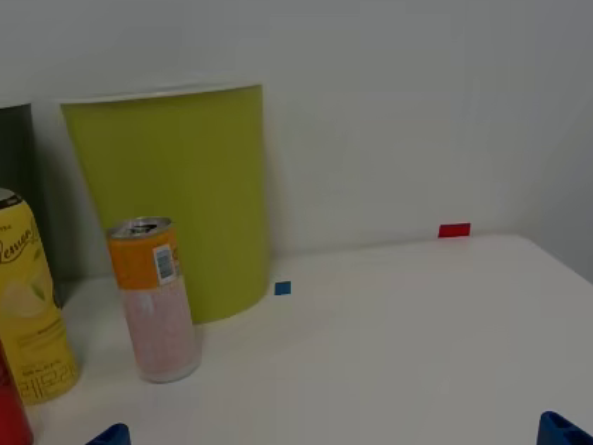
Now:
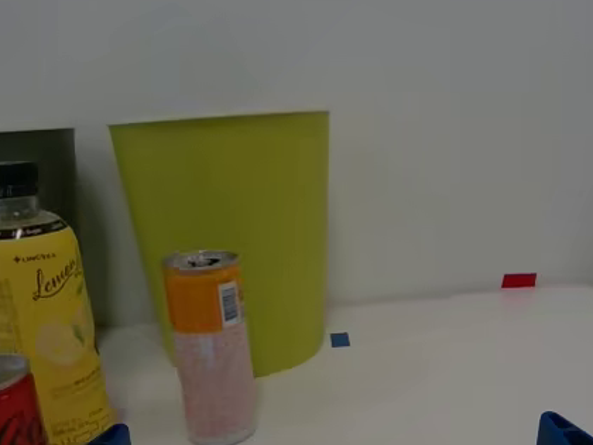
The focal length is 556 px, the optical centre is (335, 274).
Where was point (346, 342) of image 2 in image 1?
[288, 290]
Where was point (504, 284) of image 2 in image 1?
[440, 234]
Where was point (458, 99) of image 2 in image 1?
[390, 63]
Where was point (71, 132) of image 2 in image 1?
[27, 107]
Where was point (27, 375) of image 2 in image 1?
out of view
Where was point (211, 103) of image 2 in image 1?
[158, 72]
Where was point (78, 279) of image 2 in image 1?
[35, 245]
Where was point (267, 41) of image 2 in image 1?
[208, 12]
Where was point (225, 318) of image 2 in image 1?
[161, 276]
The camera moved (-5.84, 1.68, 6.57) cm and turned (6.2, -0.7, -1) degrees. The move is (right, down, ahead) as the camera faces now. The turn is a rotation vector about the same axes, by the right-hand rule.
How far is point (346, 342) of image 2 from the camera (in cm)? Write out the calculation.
In image 1: (288, 290)
Lens distortion: small
Corrected for the turn = (288, 290) rotated by (-6.2, 0.7, 1) degrees = (294, 350)
Shift in x = 294 - 346 = -52 px
Pixels from centre = 294 - 335 = -41 px
Depth = (focal length * move right - pixels from centre * move ahead) / shift = (556 * (-5.84) - (-41) * 6.57) / (-52) = (-3247.04 - (-269.37)) / (-52) = -2977.67 / (-52) = 57.3 cm
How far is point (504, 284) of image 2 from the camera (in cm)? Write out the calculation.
In image 1: (440, 234)
Lens distortion: small
Corrected for the turn = (440, 234) rotated by (-6.2, 0.7, 1) degrees = (447, 296)
Shift in x = 447 - 504 = -57 px
Pixels from centre = 447 - 335 = 112 px
Depth = (focal length * move right - pixels from centre * move ahead) / shift = (556 * (-5.84) - 112 * 6.57) / (-57) = (-3247.04 - 735.84) / (-57) = -3982.88 / (-57) = 69.9 cm
